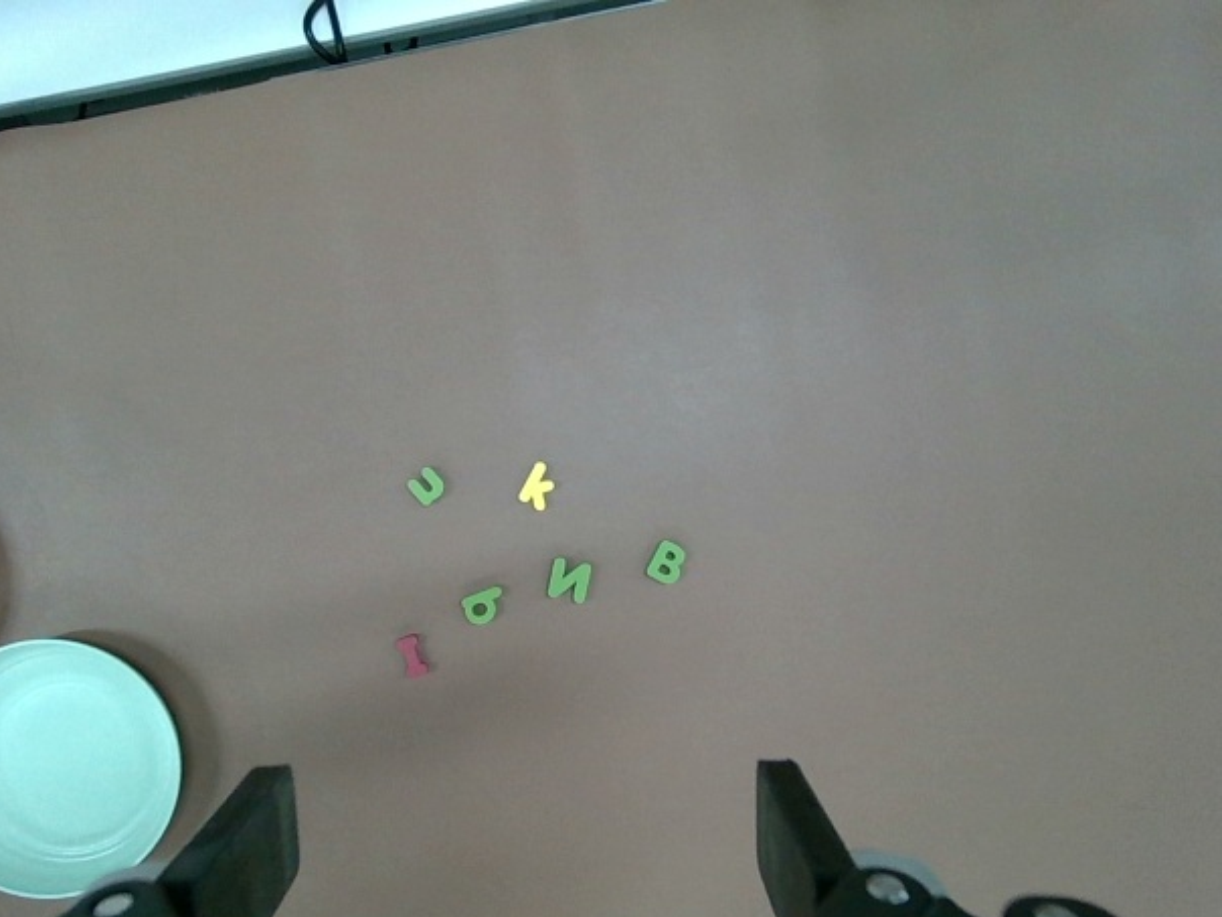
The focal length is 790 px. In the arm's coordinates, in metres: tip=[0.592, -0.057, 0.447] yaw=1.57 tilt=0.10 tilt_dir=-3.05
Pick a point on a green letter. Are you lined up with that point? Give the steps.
Green letter: at (581, 575)
Where the gripper would land: (565, 556)
Error right in the picture ≈ 0.012 m
Error up in the picture ≈ -0.015 m
Picture right, in the arm's axes = (cos(yaw), sin(yaw)) = (cos(1.57), sin(1.57)) = (0.001, 1.000)
Picture up, in the arm's axes = (-sin(yaw), cos(yaw)) = (-1.000, 0.001)
Move = error right × picture right + error up × picture up = 0.012 × (0.001, 1.000) + (-0.015) × (-1.000, 0.001) = (0.015, 0.012) m
Goal = tip + move = (0.592, -0.057) + (0.015, 0.012) = (0.607, -0.045) m
Distance to move = √(0.015² + 0.012²) = 0.019 m
Lined up (within 0.02 m)? 0.019 < 0.02, so yes
